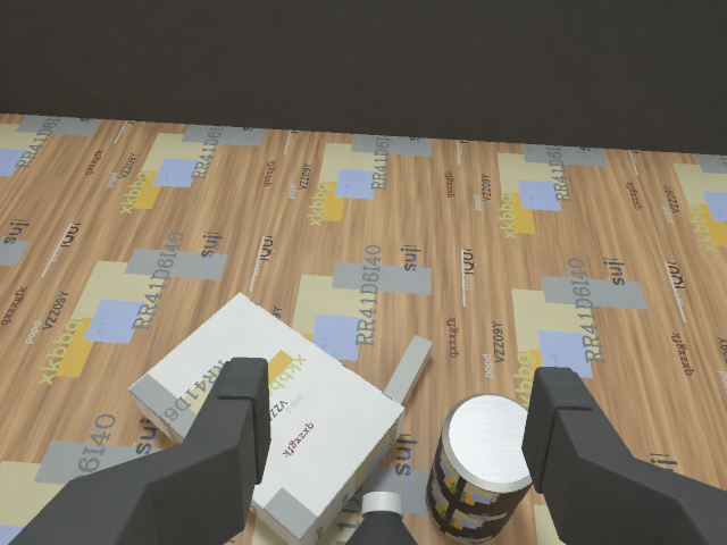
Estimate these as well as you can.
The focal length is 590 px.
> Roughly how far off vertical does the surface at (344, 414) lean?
90 deg
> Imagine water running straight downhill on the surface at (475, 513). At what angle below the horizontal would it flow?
90 deg
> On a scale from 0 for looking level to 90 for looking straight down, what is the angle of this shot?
51 deg
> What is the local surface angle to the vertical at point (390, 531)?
53 deg
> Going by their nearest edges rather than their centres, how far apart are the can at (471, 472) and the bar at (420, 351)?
5.4 cm
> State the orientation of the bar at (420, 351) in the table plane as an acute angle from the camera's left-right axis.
63 deg
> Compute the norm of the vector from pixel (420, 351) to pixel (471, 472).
17.6 cm
